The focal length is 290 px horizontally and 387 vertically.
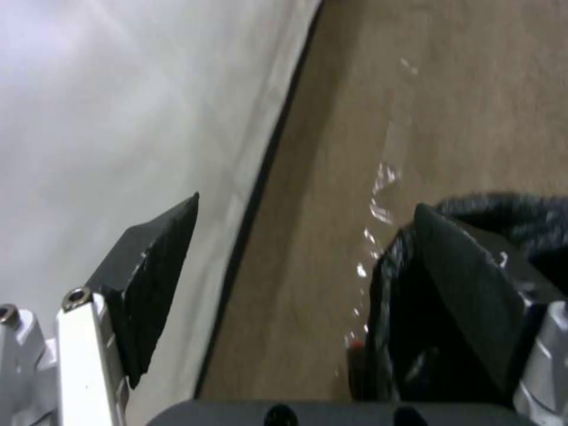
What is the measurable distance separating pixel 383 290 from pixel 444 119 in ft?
1.770

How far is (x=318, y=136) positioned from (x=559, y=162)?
0.498 metres

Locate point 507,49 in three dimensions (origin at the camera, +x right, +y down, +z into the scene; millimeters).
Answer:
(555, -301, 703)

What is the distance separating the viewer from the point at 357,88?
2.370 ft

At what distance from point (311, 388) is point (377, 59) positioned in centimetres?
61.2

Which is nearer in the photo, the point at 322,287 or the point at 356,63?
the point at 322,287

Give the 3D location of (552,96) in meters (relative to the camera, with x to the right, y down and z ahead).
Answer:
(0.605, -0.195, 0.642)

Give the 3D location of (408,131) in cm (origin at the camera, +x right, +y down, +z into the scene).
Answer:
(28.9, -13.9, 65.9)

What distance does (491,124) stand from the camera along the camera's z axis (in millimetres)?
638

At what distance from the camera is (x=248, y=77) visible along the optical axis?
227 millimetres

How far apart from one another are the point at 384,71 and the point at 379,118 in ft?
0.372

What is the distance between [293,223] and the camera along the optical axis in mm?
626

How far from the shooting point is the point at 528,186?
0.576 metres

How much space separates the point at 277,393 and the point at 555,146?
0.683m

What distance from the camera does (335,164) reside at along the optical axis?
0.659m

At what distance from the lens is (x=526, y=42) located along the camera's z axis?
0.704 meters

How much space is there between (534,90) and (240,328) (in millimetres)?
764

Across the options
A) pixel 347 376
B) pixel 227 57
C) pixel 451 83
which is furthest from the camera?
pixel 451 83

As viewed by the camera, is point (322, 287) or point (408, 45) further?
point (408, 45)

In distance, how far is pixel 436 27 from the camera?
758 millimetres

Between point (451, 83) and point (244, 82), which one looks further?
point (451, 83)

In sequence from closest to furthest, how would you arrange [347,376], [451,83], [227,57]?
[227,57] → [347,376] → [451,83]

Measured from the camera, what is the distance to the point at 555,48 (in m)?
0.687
